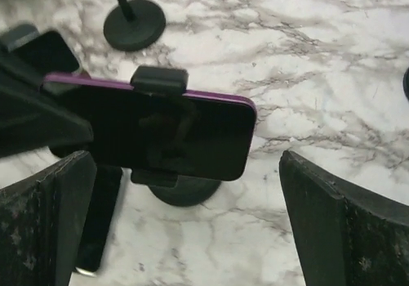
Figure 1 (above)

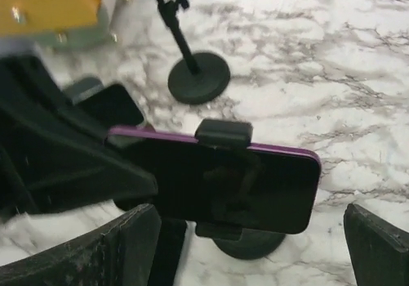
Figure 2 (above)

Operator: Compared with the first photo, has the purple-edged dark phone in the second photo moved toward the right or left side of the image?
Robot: Right.
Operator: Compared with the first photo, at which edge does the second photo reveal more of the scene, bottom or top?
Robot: Top.
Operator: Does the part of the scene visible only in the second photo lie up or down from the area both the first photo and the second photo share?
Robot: Up.
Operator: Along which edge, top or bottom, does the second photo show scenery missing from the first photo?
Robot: Top.
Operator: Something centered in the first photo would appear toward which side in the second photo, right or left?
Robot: Right.
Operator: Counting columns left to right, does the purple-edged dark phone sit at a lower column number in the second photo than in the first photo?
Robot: No.
